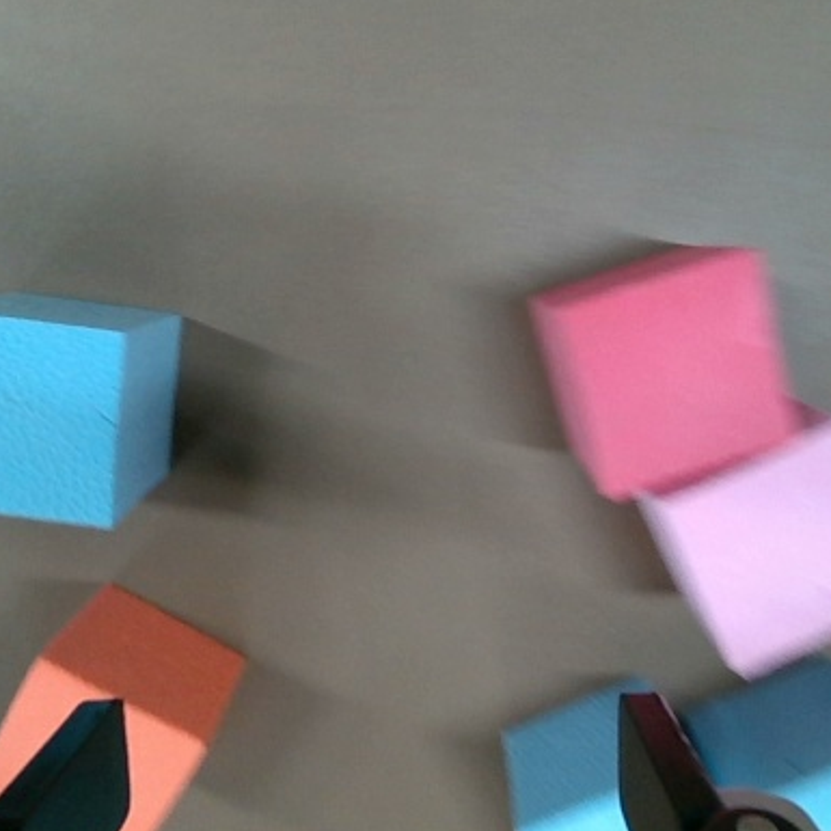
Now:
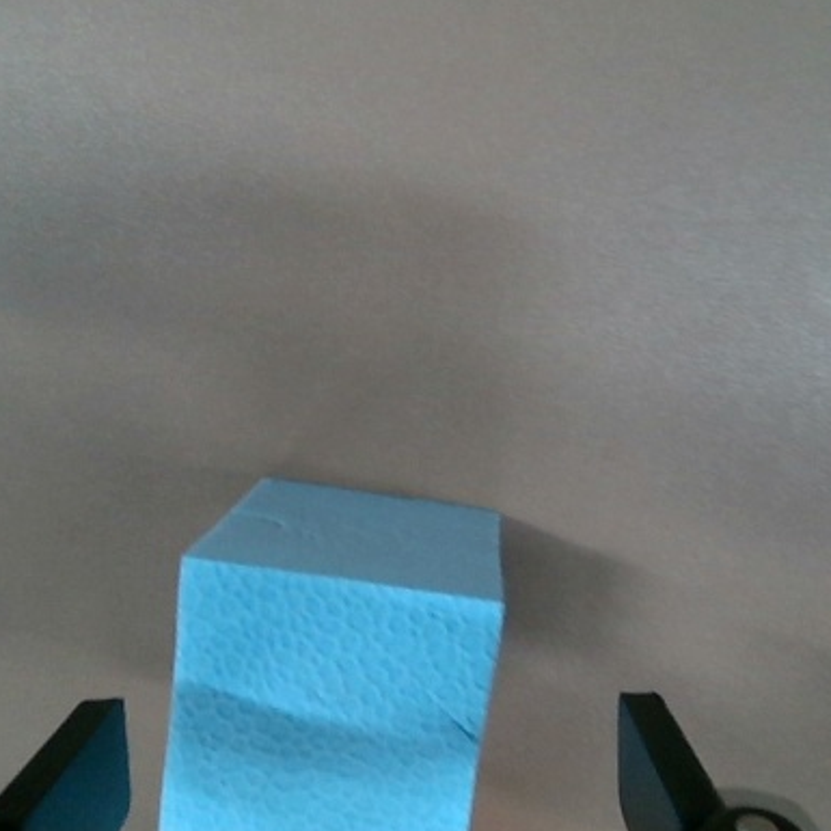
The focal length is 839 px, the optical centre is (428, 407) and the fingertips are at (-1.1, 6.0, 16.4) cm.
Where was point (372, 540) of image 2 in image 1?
[65, 314]
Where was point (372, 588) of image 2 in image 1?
[41, 324]
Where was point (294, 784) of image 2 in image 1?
out of view
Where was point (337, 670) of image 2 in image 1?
[22, 379]
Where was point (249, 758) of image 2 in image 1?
out of view
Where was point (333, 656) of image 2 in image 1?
[19, 370]
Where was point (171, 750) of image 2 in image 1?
out of view
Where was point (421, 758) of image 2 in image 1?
[79, 437]
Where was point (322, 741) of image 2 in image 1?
[15, 427]
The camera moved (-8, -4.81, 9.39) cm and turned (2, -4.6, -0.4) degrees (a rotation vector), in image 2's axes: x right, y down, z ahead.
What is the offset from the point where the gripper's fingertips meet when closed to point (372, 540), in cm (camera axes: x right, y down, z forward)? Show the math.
Match in image 1: (65, 314)
Lens distortion: small
Without the rotation = (65, 314) rotated by (-2, 4.6, 0.4) degrees = (144, 344)
Shift in x = 144 - 372 = -228 px
Pixels from centre = 144 - 428 = -284 px
Depth = (focal length * move right - pixels from centre * move ahead) / shift = (839 * (-8) - (-284) * 9.39) / (-228) = (-6712 - (-2666.76)) / (-228) = -4045.24 / (-228) = 17.7 cm
Right of the camera = (x - centre x) * depth / focal length = (372 - 428) * 17.7 / 839 = -1.2 cm
Down from the camera = (y - centre y) * depth / focal length = (540 - 407) * 17.7 / 839 = 2.8 cm
Offset = (right, down, depth) - fingertips = (-1.2, 2.8, 17.7) - (-1.1, 6.0, 16.4) = (-0.1, -3.2, 1.3) cm
Between the fingers? no
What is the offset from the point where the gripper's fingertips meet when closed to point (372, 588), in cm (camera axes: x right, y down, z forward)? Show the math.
Match in image 1: (41, 324)
Lens distortion: small
Without the rotation = (41, 324) rotated by (-2, 4.6, 0.4) degrees = (121, 353)
Shift in x = 121 - 372 = -251 px
Pixels from centre = 121 - 428 = -307 px
Depth = (focal length * move right - pixels from centre * move ahead) / shift = (839 * (-8) - (-307) * 9.39) / (-251) = (-6712 - (-2882.73)) / (-251) = -3829.27 / (-251) = 15.3 cm
Right of the camera = (x - centre x) * depth / focal length = (372 - 428) * 15.3 / 839 = -1.0 cm
Down from the camera = (y - centre y) * depth / focal length = (588 - 407) * 15.3 / 839 = 3.3 cm
Offset = (right, down, depth) - fingertips = (-1.0, 3.3, 15.3) - (-1.1, 6.0, 16.4) = (0.1, -2.7, -1.1) cm
Between the fingers? no
